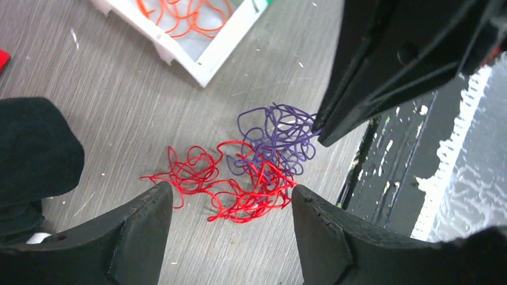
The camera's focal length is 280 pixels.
**Question:** If you covered the half of the photo that does show the part of the black garment at (23, 148), which half would stay visible, right or left?
**Answer:** Right

**Question:** In which direction, right or left, would the black garment at (23, 148) travel across the frame if it were taken away from the middle?
**Answer:** Left

